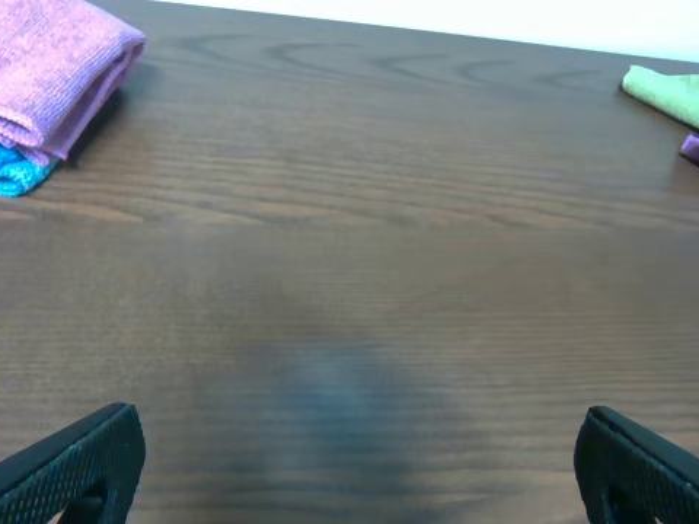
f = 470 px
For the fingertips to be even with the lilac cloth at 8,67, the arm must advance 23 cm.
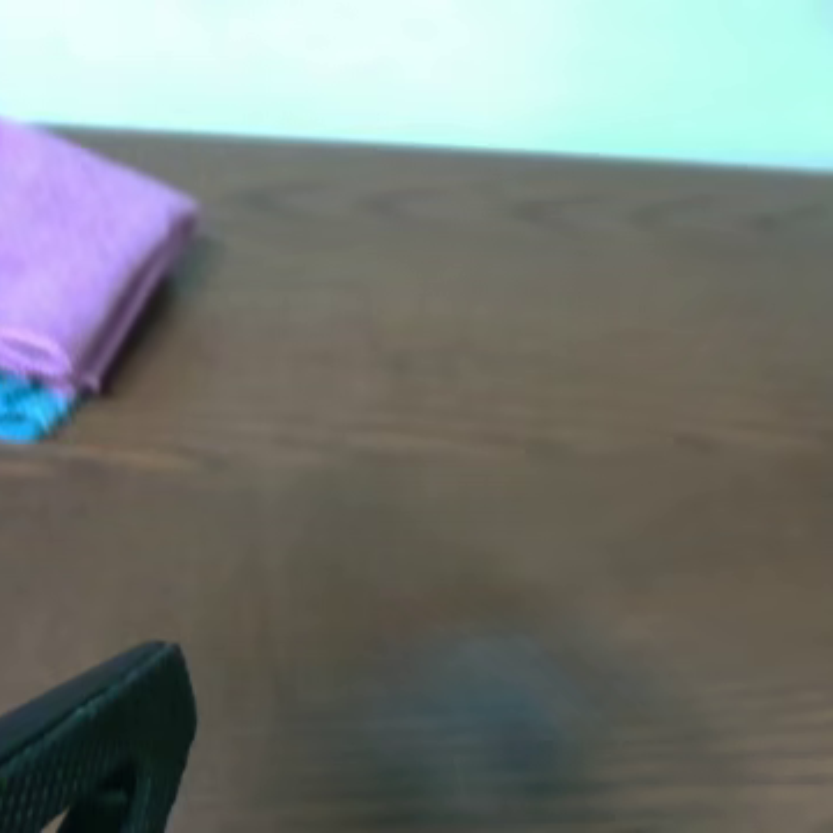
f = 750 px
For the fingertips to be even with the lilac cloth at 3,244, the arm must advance 28 cm.
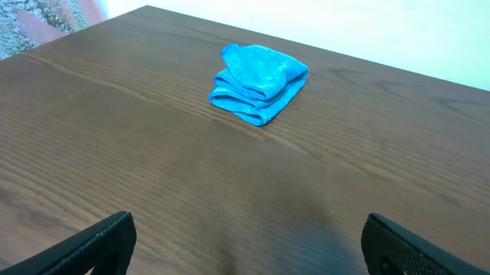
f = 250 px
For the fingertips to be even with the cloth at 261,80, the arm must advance 30 cm.
